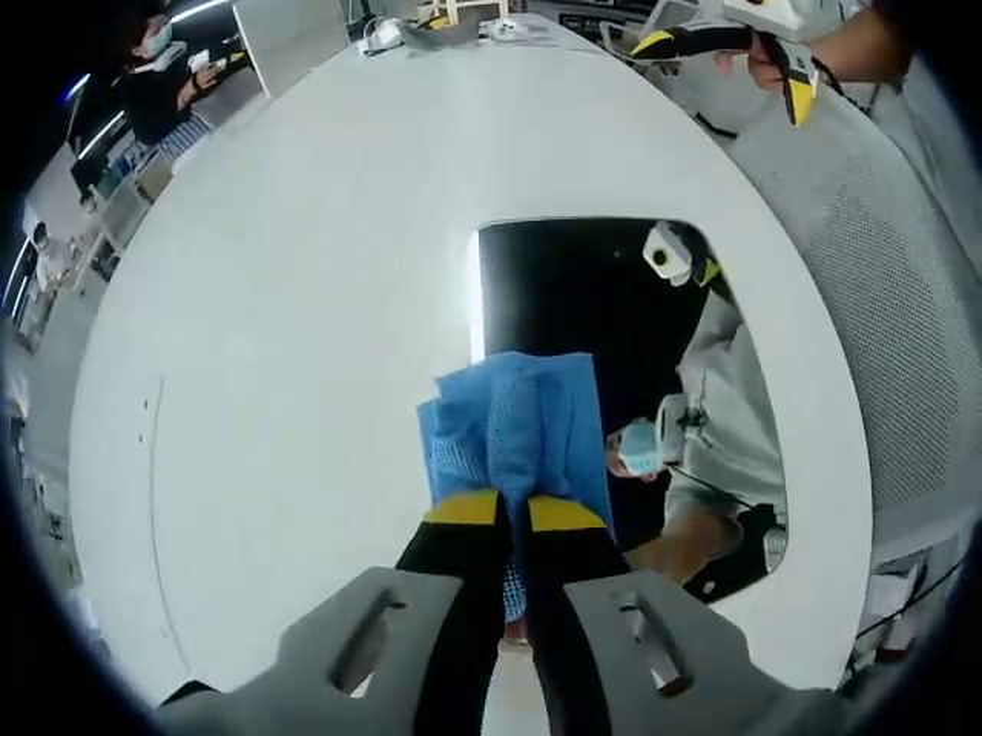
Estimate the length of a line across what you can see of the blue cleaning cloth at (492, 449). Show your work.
Actual span: about 7.2 cm
Edges: (424, 457), (602, 438)
Span in the image = sqrt((602 - 424)^2 + (457 - 438)^2) = 179 px
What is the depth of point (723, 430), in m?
0.141
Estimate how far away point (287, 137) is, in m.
0.333
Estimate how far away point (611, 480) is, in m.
0.139
